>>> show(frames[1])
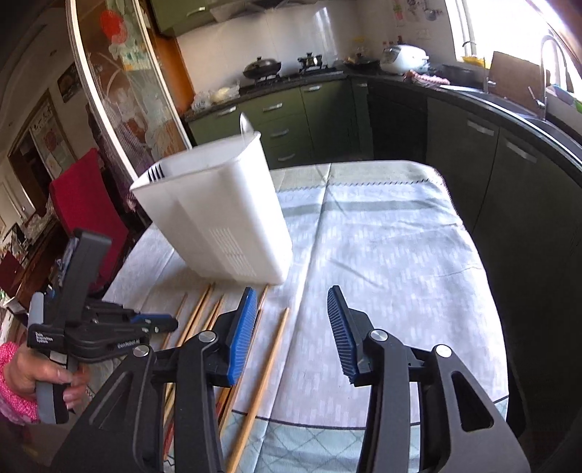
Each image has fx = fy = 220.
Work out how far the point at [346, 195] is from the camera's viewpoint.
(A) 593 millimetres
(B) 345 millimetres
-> (B)
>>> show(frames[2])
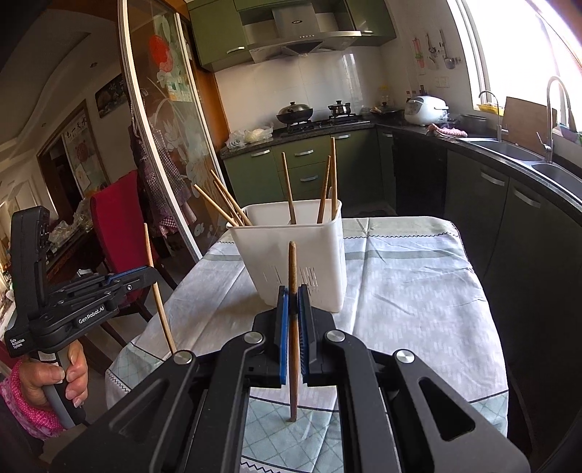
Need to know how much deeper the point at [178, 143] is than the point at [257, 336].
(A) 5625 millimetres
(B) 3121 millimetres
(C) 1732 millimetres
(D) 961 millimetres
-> (D)
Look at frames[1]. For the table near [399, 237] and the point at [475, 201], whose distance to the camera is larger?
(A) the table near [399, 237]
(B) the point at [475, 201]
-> (B)
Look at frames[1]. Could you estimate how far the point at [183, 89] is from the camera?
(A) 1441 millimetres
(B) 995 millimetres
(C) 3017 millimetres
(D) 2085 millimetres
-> (A)
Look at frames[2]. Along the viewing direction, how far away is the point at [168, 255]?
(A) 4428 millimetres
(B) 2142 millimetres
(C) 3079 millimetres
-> (B)
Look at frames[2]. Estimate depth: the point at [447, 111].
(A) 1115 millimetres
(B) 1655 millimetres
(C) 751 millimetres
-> (A)
